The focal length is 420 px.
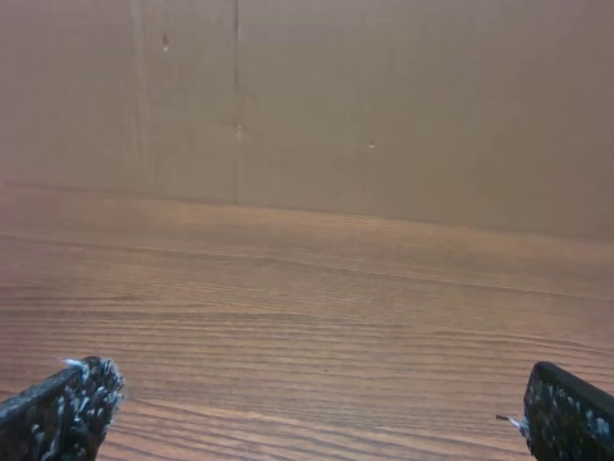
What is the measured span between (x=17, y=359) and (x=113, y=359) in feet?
0.245

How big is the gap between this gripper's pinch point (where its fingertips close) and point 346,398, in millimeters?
245

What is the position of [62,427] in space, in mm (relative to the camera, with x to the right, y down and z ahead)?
(-43, 35, 75)

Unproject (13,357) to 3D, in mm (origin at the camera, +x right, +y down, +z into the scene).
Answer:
(-238, 103, 346)

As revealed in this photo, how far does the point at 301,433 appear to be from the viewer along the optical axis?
0.291 metres

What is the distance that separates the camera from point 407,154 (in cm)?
58.6

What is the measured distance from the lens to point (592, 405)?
0.070m

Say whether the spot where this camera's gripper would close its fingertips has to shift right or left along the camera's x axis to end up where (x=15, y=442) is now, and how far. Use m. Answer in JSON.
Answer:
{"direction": "left", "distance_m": 0.049}

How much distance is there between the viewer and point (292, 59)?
1.813ft

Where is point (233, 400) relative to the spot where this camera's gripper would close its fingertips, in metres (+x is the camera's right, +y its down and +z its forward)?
(-0.059, 0.093, 0.220)

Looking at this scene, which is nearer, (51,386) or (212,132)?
(51,386)

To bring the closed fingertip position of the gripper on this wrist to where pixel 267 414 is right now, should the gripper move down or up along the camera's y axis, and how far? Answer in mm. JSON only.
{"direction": "down", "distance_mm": 100}

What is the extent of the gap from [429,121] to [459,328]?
0.295m

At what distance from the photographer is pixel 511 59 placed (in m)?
0.516

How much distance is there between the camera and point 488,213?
60.6 cm

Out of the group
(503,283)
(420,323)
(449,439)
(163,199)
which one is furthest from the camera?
(163,199)

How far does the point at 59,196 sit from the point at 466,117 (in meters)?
0.610

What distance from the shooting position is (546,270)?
0.509m

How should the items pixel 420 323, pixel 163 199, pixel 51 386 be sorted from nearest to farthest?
pixel 51 386 < pixel 420 323 < pixel 163 199

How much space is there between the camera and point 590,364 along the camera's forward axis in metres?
0.361

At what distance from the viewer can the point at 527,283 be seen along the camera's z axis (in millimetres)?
479

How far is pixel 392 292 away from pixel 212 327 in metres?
0.192

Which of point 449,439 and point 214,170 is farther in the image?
point 214,170

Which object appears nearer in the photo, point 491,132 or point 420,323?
point 420,323

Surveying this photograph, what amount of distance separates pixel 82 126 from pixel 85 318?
1.175 feet

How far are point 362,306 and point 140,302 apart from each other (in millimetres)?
223

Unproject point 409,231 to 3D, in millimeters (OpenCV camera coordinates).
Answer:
(149, 1, 591)
